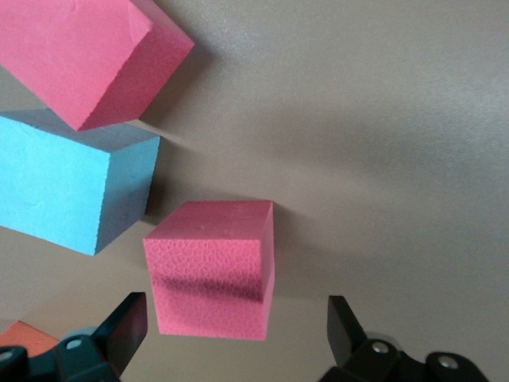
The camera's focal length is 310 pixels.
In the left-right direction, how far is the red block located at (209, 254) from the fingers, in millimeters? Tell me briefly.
Around 13 millimeters left.
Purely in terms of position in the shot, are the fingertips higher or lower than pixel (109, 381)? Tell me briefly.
In the shot, the fingertips appear higher than pixel (109, 381).
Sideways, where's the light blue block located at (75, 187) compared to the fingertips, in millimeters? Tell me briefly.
Estimate: 78 millimeters left.
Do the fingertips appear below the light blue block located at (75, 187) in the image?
Yes.
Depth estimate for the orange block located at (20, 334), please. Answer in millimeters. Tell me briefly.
About 258 millimeters from the camera.
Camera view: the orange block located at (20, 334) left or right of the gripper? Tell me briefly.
Left, that's it.
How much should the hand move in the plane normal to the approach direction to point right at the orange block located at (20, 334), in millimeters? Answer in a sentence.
Go 189 millimeters left and 64 millimeters down.
